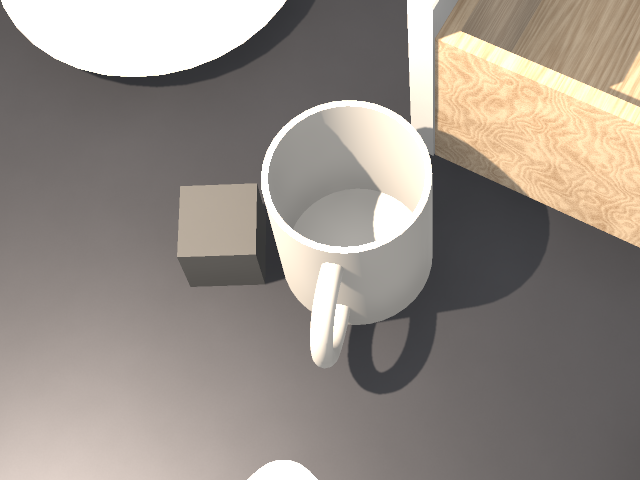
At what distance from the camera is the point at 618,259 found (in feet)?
2.09

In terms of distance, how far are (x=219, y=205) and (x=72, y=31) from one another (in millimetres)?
149

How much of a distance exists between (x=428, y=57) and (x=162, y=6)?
201mm

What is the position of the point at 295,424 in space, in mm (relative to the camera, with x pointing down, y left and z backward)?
(86, 11, -615)

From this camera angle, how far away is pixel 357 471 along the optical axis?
60.4 centimetres

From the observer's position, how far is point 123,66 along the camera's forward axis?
680 mm

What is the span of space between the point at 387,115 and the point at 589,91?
90 millimetres

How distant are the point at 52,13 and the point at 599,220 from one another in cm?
31.0

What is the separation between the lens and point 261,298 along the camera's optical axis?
642 millimetres

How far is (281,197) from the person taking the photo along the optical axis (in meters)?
0.61

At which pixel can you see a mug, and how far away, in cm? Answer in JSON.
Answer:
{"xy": [348, 202], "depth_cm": 65.5}

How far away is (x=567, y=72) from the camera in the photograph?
0.66m

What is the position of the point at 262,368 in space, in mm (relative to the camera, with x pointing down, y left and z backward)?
(61, 27, -628)

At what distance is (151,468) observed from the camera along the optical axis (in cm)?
61.2

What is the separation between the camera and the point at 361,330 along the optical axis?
0.63 metres

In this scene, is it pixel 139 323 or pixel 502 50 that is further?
pixel 139 323

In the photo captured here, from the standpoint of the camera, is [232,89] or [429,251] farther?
[232,89]

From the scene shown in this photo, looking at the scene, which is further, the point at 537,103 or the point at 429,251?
the point at 429,251
